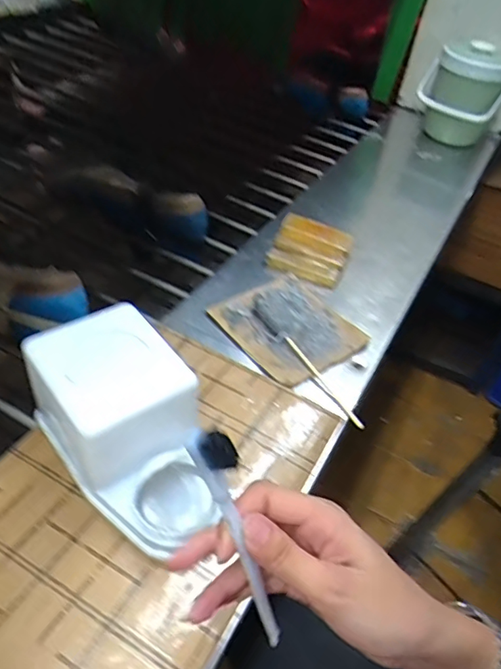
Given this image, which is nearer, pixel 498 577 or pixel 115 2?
pixel 498 577

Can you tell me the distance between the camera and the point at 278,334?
591mm

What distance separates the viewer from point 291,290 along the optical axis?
664 mm

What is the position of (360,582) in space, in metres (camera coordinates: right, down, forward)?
(0.057, 0.128, 0.261)

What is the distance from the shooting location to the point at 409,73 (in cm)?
114.7

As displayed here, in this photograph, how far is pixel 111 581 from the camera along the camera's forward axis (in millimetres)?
381

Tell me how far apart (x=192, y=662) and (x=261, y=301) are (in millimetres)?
381

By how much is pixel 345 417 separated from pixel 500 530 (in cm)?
101.5

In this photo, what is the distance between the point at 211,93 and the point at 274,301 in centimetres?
85.2

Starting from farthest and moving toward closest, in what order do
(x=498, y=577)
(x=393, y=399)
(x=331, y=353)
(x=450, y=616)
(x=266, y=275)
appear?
(x=393, y=399), (x=498, y=577), (x=266, y=275), (x=331, y=353), (x=450, y=616)

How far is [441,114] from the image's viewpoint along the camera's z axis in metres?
1.075

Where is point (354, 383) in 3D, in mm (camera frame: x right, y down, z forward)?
(114, 53, 559)

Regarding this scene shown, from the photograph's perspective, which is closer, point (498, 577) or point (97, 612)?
point (97, 612)

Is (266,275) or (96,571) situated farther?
(266,275)

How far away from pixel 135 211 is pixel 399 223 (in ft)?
1.419

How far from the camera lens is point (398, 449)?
60.02 inches

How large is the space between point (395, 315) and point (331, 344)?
0.371 ft

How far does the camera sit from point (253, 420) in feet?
1.646

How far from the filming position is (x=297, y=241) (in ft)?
2.329

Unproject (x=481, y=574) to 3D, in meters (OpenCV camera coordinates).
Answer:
(0.567, 0.589, 1.231)

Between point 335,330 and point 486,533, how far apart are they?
0.970m

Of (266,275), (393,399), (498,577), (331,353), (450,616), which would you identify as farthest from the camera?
(393,399)

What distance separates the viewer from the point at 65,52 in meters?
1.370
